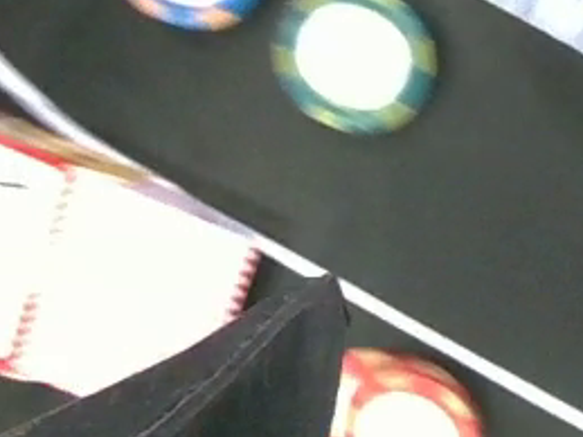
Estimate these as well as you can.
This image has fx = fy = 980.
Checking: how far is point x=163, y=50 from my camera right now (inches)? 11.9 inches
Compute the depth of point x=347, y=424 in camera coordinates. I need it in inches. 11.2 inches
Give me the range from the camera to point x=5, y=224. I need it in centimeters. 30.4 centimeters
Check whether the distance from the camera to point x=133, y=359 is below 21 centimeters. Nope
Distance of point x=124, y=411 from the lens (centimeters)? 10.0 centimeters
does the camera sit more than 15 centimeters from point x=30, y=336 Yep
